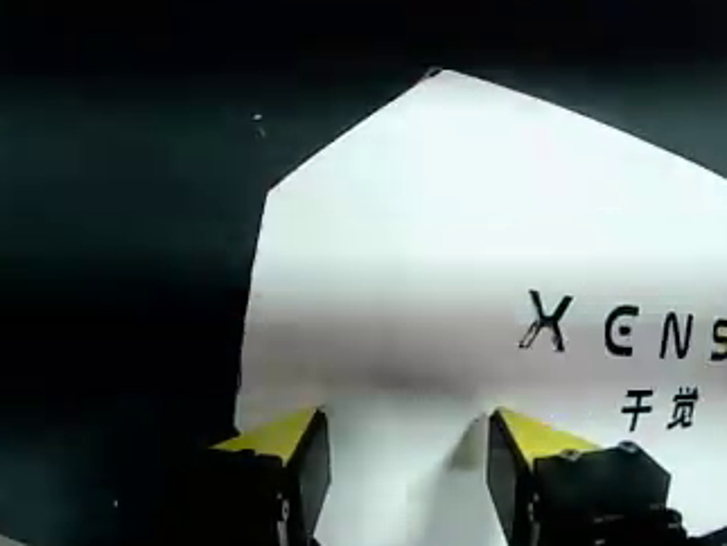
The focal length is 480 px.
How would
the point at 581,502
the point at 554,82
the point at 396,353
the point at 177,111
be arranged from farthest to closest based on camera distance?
the point at 554,82
the point at 177,111
the point at 396,353
the point at 581,502

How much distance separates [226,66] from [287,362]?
9.3 cm

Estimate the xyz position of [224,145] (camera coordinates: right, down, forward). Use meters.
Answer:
(-0.043, -0.039, 0.139)

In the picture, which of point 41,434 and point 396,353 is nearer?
point 396,353

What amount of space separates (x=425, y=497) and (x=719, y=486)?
149 mm

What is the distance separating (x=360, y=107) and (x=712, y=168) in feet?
0.551

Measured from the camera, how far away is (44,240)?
0.429 ft

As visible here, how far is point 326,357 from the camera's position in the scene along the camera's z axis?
0.111m

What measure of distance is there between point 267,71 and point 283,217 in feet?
0.166

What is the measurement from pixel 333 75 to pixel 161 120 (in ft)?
0.186

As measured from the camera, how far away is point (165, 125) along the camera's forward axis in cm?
13.5

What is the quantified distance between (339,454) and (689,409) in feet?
0.442

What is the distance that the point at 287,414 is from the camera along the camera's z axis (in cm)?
11.1

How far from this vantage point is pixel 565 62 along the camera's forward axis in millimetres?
157

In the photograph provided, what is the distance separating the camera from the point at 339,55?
142 mm

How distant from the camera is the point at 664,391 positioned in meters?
0.144

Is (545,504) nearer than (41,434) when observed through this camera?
Yes

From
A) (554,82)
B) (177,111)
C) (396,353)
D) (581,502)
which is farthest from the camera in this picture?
(554,82)

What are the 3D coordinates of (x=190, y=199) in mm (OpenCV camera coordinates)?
(-53, -22, 139)

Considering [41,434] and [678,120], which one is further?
[678,120]

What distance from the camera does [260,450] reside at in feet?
0.287

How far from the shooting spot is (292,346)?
11.0 centimetres

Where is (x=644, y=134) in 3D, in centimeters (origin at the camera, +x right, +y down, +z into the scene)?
(11.6, -5.7, 16.7)
